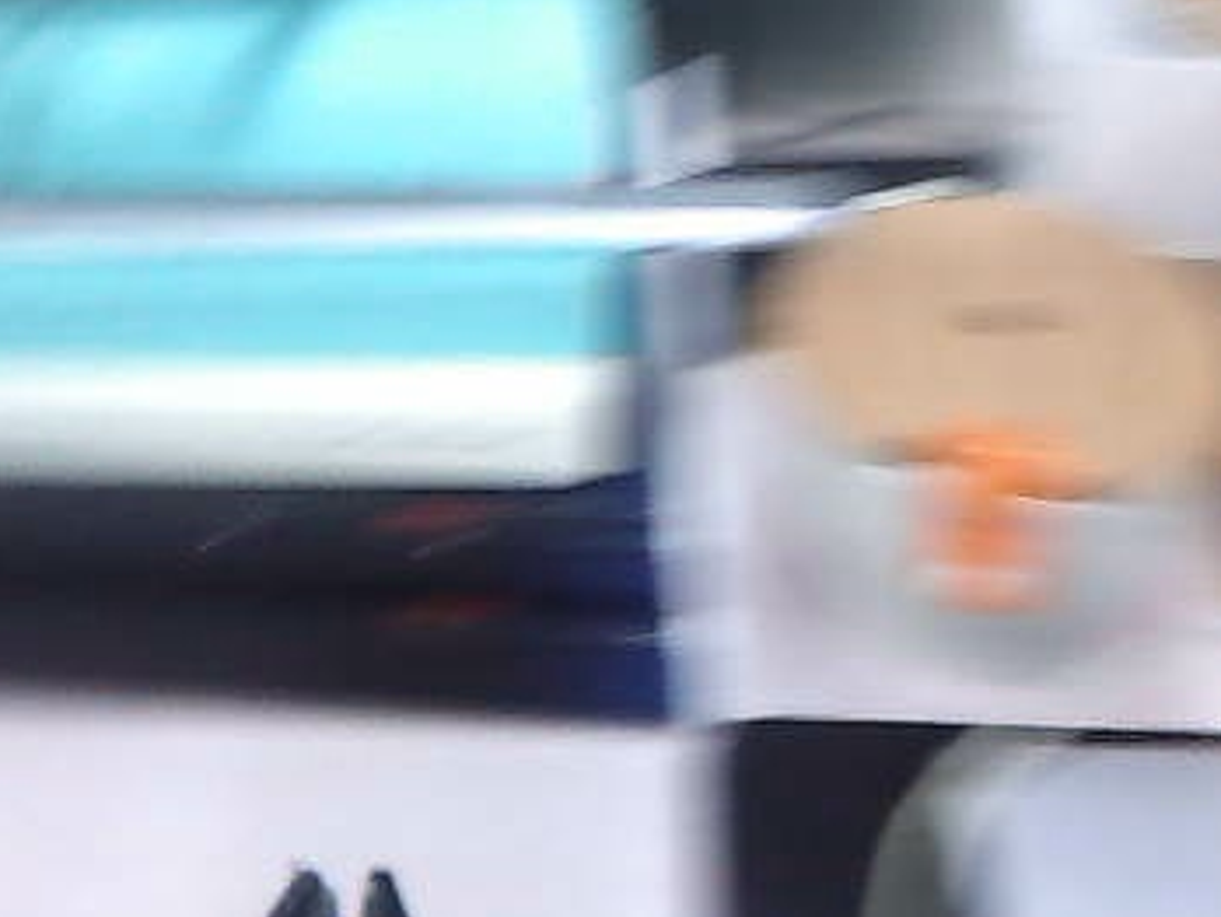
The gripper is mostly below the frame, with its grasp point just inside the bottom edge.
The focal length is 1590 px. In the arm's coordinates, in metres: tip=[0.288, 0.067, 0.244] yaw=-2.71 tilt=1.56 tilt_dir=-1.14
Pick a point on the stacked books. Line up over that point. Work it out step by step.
Stacked books: pixel (106, 334)
Where the gripper would land: below the image
Gap right in the image ≈ -0.098 m
Gap up in the image ≈ 0.247 m
Image right, in the arm's axes = (cos(yaw), sin(yaw)) = (cos(-2.71), sin(-2.71)) = (-0.908, -0.418)
Image up, in the arm's axes = (-sin(yaw), cos(yaw)) = (0.418, -0.908)
Move = gap right × image right + gap up × image up = -0.098 × (-0.908, -0.418) + 0.247 × (0.418, -0.908) = (0.192, -0.183) m
Goal = tip + move = (0.288, 0.067) + (0.192, -0.183) = (0.480, -0.116) m
Length of the move = √(0.192² + (-0.183)²) = 0.265 m
Lined up before the move (within 0.02 m)? 0.265 ≥ 0.02, so no
